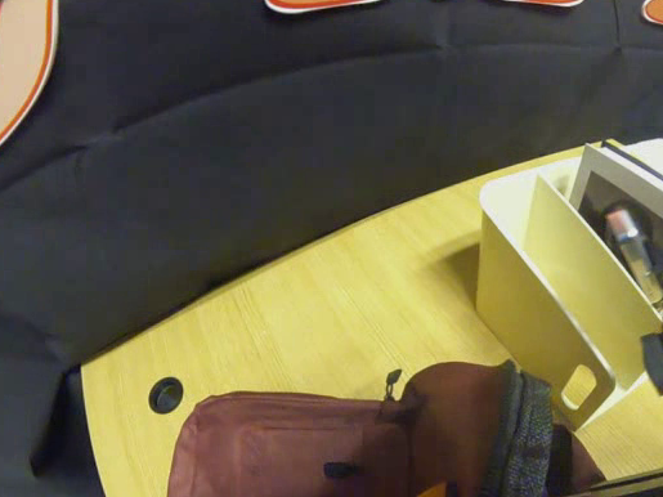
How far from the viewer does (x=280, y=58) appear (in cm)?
35.7

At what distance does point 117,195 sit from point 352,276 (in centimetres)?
33.7

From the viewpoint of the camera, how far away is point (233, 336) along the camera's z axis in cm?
53.8

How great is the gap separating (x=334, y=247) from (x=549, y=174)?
1.087 ft

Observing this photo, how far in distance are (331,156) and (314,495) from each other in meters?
0.40

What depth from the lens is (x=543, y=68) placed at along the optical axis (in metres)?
0.47

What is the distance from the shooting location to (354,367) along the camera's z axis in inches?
18.18

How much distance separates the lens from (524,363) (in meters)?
0.40

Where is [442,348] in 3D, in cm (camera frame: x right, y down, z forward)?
(12.9, 13.3, 45.8)

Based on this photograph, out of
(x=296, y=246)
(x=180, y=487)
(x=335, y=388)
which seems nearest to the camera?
(x=180, y=487)

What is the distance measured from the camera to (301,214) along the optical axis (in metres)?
0.54

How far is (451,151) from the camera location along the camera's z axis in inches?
22.05

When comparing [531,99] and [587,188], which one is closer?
[587,188]

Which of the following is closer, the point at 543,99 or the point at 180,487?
the point at 180,487

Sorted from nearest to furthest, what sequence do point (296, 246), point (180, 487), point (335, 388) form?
point (180, 487) → point (335, 388) → point (296, 246)

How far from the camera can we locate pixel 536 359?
0.37 m

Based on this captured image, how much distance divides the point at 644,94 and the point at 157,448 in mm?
983

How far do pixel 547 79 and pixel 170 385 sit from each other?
2.291 feet

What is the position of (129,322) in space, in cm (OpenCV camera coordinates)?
(-29.4, 9.7, 53.2)

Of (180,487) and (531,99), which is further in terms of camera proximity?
(531,99)

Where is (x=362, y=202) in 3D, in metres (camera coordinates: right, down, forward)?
(0.041, -0.073, 0.580)

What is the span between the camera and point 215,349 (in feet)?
1.73

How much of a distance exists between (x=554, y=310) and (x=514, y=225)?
6.06 inches
